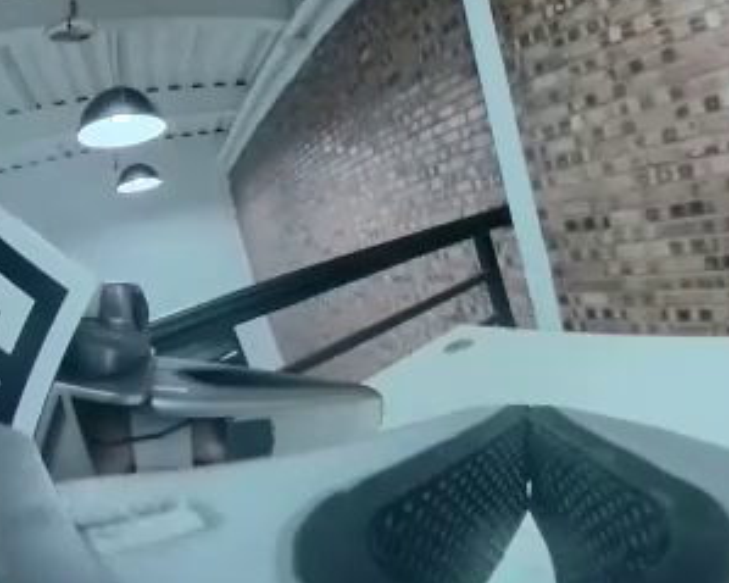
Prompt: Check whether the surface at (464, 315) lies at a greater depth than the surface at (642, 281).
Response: Yes

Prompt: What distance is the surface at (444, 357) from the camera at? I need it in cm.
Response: 73.0 cm

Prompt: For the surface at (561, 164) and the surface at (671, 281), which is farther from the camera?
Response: The surface at (561, 164)

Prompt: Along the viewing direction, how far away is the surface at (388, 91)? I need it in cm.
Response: 185.0 cm

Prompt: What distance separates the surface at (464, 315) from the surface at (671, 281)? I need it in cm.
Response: 111.3 cm

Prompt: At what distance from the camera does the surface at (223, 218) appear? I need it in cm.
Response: 593.4 cm

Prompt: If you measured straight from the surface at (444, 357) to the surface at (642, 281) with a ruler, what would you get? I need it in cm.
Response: 80.5 cm

